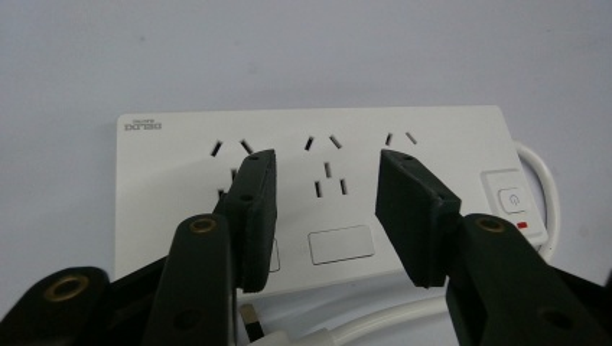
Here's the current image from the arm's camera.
Compute the depth of the surface at (81, 203) in camera coordinates.
14.3 centimetres
What distance is there between the surface at (197, 137) and the surface at (81, 203)?
6.2 centimetres
How much distance separates the camera from the surface at (160, 209)?
12.6 centimetres
Between the surface at (160, 209) and the surface at (413, 240), how far is it?
9.7 centimetres
Distance of the surface at (2, 218) relative to the surface at (283, 172)?
12.3 centimetres
From this vantage point, how far off is the surface at (197, 137)?
14.0 centimetres
Estimate depth: the surface at (2, 218).
13.4 centimetres
